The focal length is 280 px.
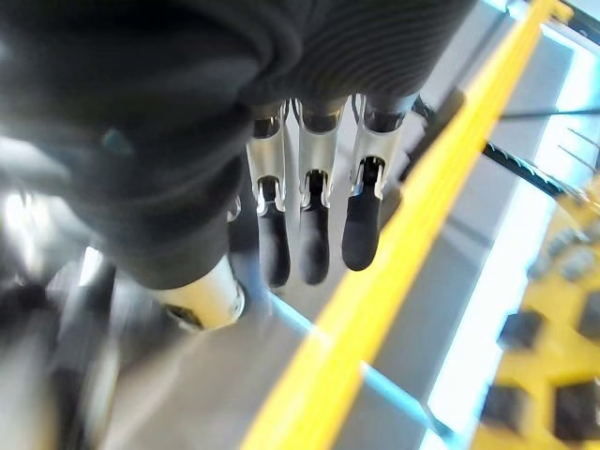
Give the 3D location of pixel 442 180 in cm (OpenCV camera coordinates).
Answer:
(27.6, -10.3, 52.3)

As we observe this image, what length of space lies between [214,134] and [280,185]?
0.300 ft

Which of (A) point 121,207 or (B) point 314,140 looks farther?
(B) point 314,140

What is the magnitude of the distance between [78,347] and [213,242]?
10.8 centimetres

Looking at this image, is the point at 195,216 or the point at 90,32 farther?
the point at 195,216

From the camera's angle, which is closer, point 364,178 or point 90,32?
point 90,32

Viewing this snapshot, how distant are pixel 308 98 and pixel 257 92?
1.6 cm

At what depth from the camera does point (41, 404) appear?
0.125 meters

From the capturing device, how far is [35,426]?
12.1 centimetres

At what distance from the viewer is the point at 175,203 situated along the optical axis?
0.069 m

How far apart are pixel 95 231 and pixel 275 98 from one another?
0.056 metres

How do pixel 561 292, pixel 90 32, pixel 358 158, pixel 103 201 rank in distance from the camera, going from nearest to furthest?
pixel 90 32 < pixel 103 201 < pixel 358 158 < pixel 561 292

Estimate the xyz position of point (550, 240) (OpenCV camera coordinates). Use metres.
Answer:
(0.818, 0.013, 0.891)

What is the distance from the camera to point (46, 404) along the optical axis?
12.6 centimetres

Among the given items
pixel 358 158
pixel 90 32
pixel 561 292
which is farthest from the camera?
pixel 561 292

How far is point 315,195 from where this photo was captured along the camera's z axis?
15.6 cm

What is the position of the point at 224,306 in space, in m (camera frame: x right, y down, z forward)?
(-0.028, 0.029, 0.117)

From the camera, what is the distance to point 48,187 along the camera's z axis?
0.063 m

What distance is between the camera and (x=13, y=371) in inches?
4.90

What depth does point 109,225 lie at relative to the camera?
2.76 inches

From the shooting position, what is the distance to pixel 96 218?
0.068 metres
